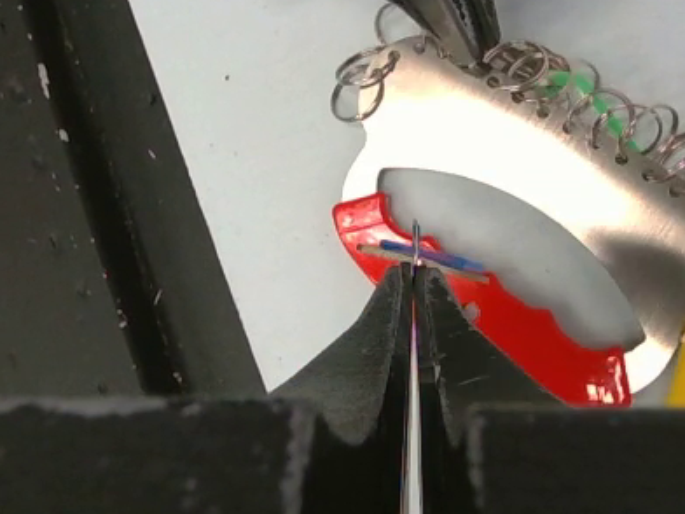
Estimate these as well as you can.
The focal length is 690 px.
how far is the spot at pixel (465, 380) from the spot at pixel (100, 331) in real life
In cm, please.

21.1 cm.

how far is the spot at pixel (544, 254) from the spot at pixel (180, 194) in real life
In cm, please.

14.3 cm.

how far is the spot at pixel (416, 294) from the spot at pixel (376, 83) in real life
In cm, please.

14.1 cm.

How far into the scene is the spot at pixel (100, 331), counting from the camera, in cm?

26.8 cm.

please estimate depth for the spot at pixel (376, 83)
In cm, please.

24.7 cm.

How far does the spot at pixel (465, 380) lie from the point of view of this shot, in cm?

8.5 cm.

